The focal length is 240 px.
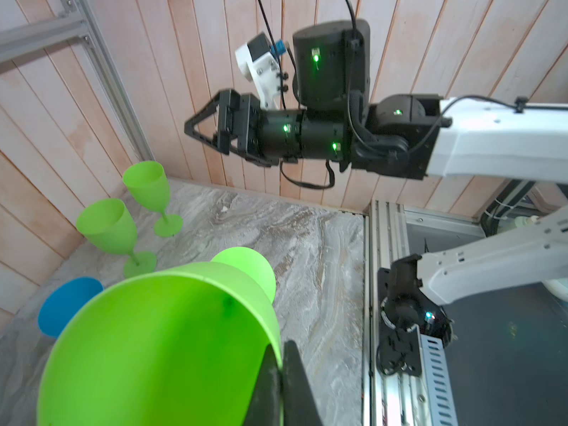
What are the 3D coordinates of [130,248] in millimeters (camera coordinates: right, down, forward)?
(-316, 68, 483)

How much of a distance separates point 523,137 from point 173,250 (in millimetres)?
628

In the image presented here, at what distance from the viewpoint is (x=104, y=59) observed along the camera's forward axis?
1.924 feet

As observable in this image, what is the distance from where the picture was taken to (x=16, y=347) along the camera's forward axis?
44.1 centimetres

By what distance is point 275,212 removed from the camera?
2.213ft

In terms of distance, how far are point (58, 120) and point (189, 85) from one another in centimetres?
30.1

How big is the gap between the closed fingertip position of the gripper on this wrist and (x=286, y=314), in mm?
425

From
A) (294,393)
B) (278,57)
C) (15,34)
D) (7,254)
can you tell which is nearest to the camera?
(294,393)

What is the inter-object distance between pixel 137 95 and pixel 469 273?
82.6 cm

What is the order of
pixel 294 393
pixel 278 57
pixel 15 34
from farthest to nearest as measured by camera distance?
pixel 15 34 > pixel 278 57 > pixel 294 393

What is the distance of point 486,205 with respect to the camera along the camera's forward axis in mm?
636

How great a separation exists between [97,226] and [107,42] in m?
0.43

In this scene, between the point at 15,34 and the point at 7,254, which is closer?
the point at 15,34

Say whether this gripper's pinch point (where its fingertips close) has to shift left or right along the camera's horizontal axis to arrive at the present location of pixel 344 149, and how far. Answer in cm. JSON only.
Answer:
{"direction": "right", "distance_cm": 7.0}

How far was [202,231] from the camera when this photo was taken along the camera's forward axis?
24.74 inches

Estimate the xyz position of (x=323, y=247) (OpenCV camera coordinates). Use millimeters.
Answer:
(98, 83, 602)

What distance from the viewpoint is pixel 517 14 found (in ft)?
1.34

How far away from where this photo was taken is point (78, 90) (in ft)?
1.88

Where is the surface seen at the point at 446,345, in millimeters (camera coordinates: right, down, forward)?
(316, 241, 461)

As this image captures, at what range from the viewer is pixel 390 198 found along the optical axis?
2.305 feet

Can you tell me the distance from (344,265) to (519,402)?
1.177 feet

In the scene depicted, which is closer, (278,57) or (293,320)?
(278,57)

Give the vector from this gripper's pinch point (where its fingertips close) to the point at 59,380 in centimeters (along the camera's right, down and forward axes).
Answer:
(-7.2, -0.2, -1.6)

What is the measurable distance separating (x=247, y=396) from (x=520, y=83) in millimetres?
657

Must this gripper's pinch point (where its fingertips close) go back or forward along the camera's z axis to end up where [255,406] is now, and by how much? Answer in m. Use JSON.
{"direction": "back", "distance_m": 0.030}

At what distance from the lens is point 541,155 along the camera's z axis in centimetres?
20.7

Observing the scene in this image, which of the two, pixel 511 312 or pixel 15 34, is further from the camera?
pixel 511 312
